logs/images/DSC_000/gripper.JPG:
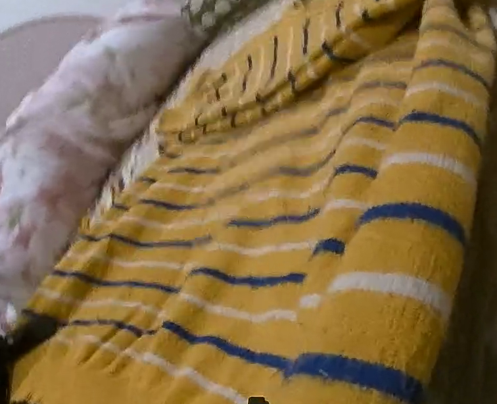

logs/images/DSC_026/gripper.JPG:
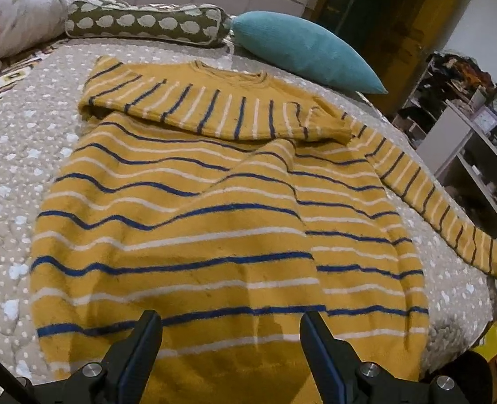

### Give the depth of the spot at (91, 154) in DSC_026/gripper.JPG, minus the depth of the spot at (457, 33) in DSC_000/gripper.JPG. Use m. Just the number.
0.033

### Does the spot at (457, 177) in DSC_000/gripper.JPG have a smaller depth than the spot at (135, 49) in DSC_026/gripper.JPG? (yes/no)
Yes

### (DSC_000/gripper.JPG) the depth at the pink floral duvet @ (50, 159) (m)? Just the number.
0.725

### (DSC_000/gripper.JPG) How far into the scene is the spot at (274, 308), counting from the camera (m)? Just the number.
0.169

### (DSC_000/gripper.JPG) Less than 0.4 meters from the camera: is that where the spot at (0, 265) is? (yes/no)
No

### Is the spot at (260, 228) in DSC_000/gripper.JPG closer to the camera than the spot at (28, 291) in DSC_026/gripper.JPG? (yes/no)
No

